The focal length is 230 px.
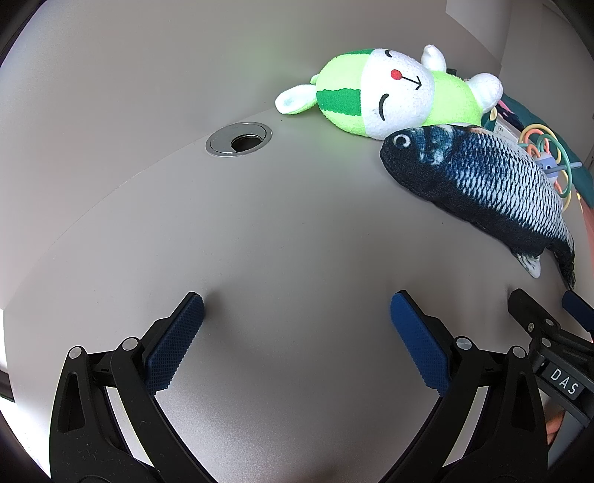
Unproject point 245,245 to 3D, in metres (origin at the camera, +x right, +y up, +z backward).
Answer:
(-0.031, -0.005, -0.134)

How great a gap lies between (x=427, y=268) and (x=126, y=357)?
15.3 centimetres

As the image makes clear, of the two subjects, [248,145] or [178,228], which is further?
[248,145]

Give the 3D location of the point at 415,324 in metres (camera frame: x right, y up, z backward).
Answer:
(0.049, -0.036, -0.082)

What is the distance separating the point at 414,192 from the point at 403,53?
0.38m

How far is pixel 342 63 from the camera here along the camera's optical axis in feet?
0.55

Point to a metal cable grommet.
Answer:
[238,139]

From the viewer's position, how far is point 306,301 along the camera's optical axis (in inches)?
4.50

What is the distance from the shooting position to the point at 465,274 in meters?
0.12

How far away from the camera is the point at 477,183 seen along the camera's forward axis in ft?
0.38

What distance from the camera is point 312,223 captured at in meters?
0.14

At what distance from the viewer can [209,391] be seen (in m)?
0.09

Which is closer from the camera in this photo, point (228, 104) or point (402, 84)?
point (402, 84)

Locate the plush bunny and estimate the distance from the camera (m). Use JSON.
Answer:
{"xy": [394, 93], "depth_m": 0.152}

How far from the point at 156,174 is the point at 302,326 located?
18.2 centimetres

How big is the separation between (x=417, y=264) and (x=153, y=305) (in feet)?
0.51

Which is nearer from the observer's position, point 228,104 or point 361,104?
point 361,104

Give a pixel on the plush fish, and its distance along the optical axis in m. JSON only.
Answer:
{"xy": [479, 186], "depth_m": 0.116}

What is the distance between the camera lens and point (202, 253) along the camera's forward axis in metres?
0.13

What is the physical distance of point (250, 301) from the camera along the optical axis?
115mm
